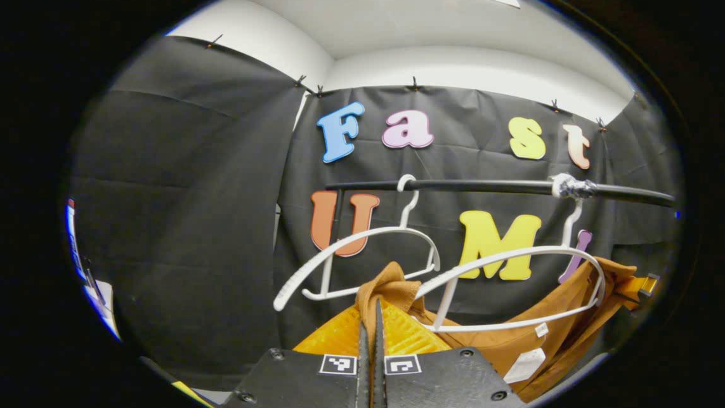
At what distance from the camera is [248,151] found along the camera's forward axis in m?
0.760

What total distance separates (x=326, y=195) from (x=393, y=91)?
70.5 centimetres

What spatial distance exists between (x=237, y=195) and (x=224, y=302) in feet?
1.633

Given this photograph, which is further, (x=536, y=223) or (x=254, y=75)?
(x=254, y=75)

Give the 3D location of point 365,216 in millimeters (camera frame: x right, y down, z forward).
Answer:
(12, 53, 788)

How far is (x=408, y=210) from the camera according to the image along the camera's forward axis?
0.935 feet

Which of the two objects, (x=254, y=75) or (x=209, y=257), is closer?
(x=209, y=257)

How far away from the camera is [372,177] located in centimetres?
83.1

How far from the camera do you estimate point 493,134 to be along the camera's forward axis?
67.4cm

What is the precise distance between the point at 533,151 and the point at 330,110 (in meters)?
1.012

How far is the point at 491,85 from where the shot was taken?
0.732 metres

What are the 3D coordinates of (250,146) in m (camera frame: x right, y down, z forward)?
(-0.498, -0.293, 0.768)

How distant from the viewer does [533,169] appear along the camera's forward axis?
57.8cm

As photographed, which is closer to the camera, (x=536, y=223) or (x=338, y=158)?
(x=536, y=223)

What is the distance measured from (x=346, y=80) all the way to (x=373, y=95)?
1112 millimetres

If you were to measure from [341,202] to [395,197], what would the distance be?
0.397 metres

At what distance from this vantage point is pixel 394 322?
9.8 cm

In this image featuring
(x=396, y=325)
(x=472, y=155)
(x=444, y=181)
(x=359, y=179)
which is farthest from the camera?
(x=359, y=179)

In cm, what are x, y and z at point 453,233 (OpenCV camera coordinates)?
(32.3, 11.8, 66.0)

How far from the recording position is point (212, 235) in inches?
23.63

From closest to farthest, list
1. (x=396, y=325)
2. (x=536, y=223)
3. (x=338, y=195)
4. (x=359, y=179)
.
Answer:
(x=396, y=325), (x=338, y=195), (x=536, y=223), (x=359, y=179)

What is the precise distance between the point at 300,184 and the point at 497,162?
33.54 inches

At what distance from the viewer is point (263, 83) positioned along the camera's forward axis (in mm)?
796
